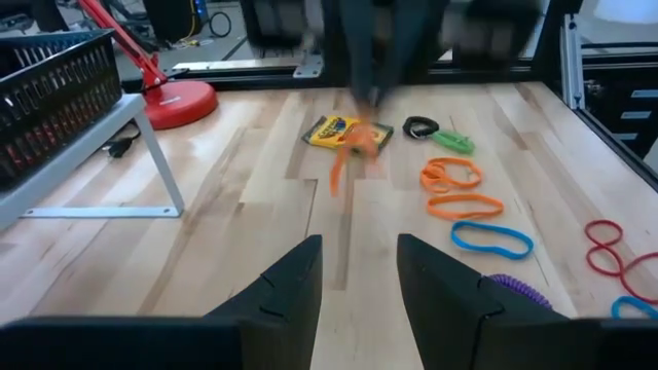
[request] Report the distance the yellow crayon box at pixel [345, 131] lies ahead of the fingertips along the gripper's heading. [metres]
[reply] 0.376 m
